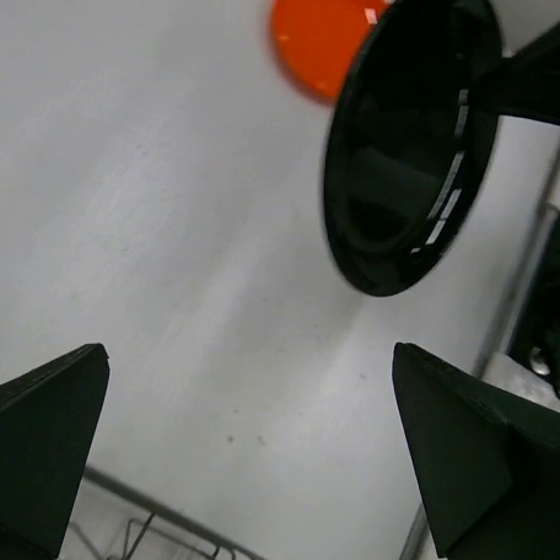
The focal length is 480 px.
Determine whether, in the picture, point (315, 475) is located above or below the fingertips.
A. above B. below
B.
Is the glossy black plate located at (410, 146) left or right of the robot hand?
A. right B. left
A.
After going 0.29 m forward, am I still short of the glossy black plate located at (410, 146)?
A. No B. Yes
A.
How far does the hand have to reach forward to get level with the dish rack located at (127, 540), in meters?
0.009 m
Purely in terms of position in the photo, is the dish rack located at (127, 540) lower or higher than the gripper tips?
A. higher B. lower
B.
